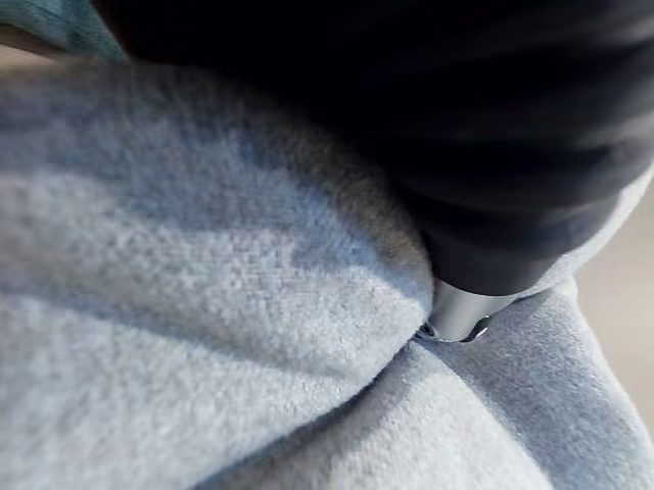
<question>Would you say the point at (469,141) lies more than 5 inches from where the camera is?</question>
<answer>No</answer>
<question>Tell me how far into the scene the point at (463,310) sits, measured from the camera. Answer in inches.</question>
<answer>Roughly 3 inches</answer>
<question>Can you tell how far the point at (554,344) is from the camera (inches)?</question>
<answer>Roughly 4 inches</answer>
